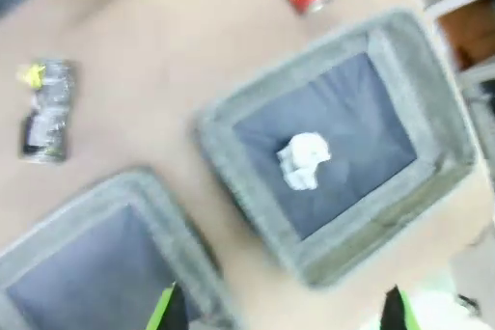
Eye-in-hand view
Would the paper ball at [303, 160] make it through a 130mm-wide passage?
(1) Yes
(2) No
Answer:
(1)
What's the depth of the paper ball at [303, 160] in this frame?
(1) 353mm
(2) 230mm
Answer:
(1)
